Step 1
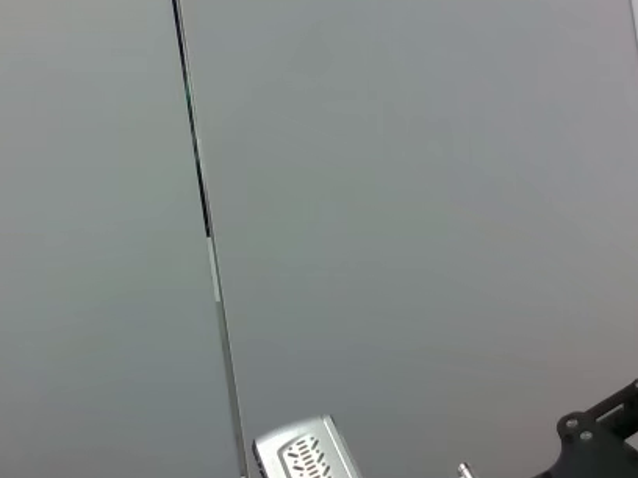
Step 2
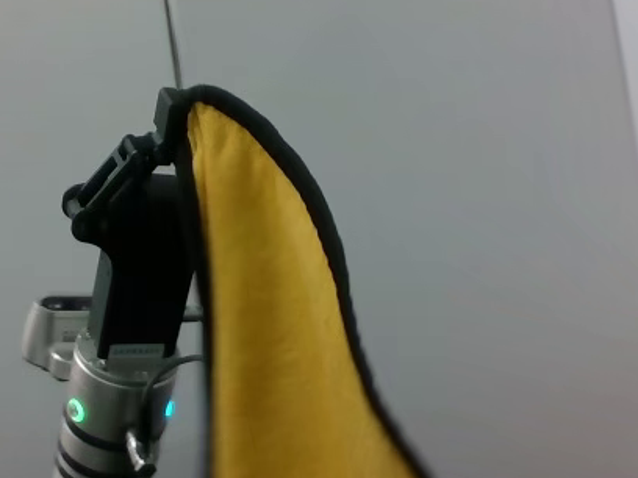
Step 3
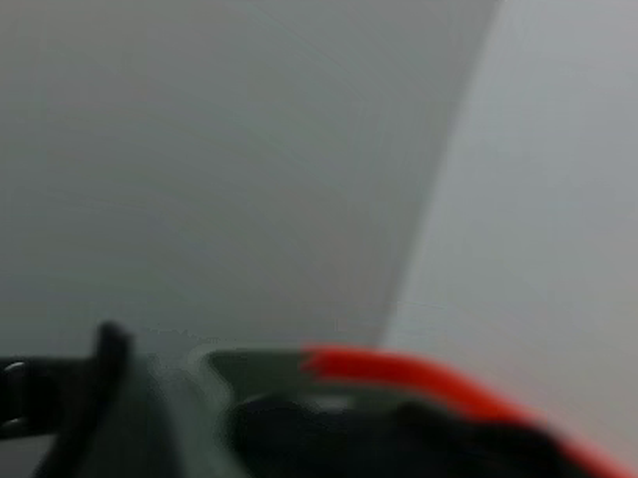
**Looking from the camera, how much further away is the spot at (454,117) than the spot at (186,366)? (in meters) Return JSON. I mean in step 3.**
{"value_m": 0.209}

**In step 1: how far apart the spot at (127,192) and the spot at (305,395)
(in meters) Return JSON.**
{"value_m": 0.219}

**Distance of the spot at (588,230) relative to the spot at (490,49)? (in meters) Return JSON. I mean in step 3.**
{"value_m": 0.182}

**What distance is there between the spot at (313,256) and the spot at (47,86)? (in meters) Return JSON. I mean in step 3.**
{"value_m": 0.259}

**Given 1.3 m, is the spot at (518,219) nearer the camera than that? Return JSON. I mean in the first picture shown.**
{"value": true}

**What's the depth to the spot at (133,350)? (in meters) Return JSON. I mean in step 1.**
{"value_m": 0.742}

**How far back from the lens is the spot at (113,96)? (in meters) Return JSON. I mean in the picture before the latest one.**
{"value_m": 0.781}

